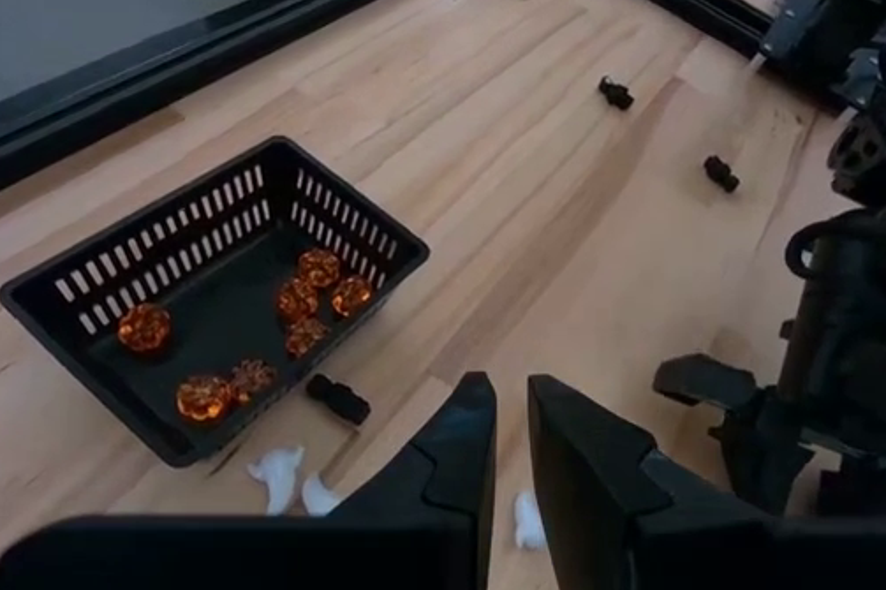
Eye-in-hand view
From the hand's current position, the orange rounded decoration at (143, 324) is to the left.
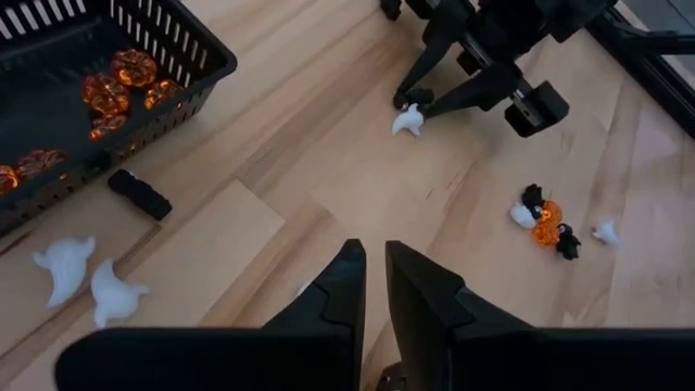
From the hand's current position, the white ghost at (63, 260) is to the left.
